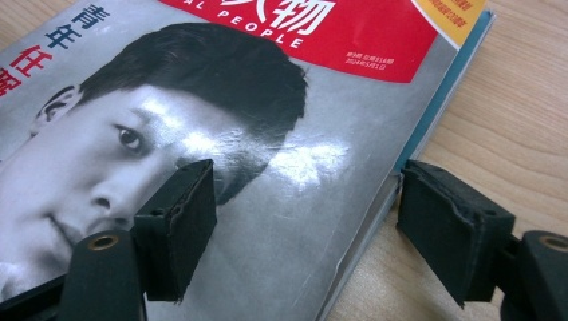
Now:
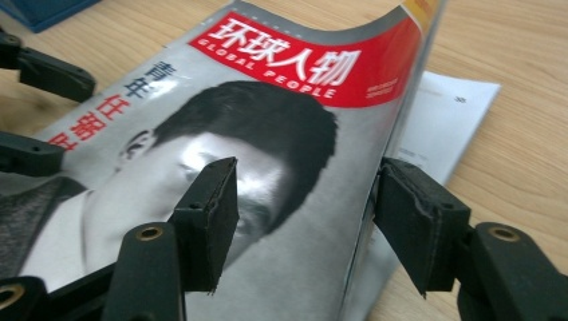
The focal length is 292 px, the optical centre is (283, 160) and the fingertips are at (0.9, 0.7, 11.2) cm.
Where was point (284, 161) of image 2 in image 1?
[240, 117]
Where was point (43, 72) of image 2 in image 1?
out of view
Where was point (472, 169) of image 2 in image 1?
[469, 123]
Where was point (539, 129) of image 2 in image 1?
[551, 76]
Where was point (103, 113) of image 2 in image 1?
[19, 68]
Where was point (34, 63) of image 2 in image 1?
out of view
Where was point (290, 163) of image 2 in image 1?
[247, 121]
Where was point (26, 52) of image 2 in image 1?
out of view
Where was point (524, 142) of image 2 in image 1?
[532, 91]
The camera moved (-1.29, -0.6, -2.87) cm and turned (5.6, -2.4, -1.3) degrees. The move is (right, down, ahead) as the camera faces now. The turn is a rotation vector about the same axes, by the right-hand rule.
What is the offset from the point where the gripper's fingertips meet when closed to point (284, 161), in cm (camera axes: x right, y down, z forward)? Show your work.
Same point in image 1: (240, 117)
Lens distortion: small
Without the rotation = (240, 117) rotated by (-5.6, 2.4, 1.3) degrees = (253, 145)
Shift in x = 253 - 284 = -31 px
Pixels from centre = 253 - 283 = -30 px
Depth = (focal length × move right - pixels from centre × move ahead) / shift = (292 × (-1.29) - (-30) × (-2.87)) / (-31) = (-376.68 - 86.1) / (-31) = -462.78 / (-31) = 14.9 cm
Right of the camera = (x - centre x) × depth / focal length = (284 - 283) × 14.9 / 292 = 0.1 cm
Down from the camera = (y - centre y) × depth / focal length = (161 - 160) × 14.9 / 292 = 0.1 cm
Offset = (right, down, depth) - fingertips = (0.1, 0.1, 14.9) - (0.9, 0.7, 11.2) = (-0.8, -0.6, 3.7) cm
Between the fingers? no
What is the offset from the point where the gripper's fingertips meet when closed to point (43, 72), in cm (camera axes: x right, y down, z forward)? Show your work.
Same point in image 1: out of view, so can't triangulate
Depth ≈ 18.2 cm
Right of the camera = (x - centre x) × depth / focal length = (43 - 283) × 18.2 / 292 = -15.0 cm
Down from the camera = (y - centre y) × depth / focal length = (72 - 160) × 18.2 / 292 = -5.5 cm
Offset = (right, down, depth) - fingertips = (-15.0, -5.5, 18.2) - (0.9, 0.7, 11.2) = (-15.9, -6.2, 7.0) cm
Between the fingers? no
